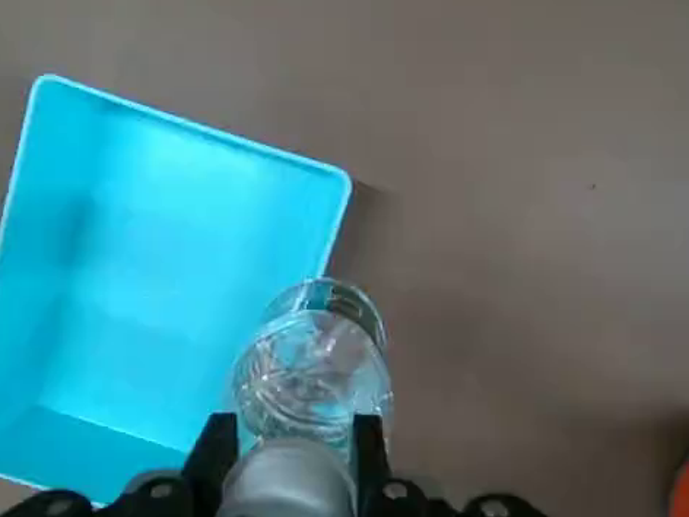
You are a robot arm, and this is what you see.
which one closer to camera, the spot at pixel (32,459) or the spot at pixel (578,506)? The spot at pixel (32,459)
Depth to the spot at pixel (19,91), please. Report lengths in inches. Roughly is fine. 19 inches
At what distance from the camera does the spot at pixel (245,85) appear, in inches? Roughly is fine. 19 inches
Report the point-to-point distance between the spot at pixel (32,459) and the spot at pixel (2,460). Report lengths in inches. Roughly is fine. 1 inch
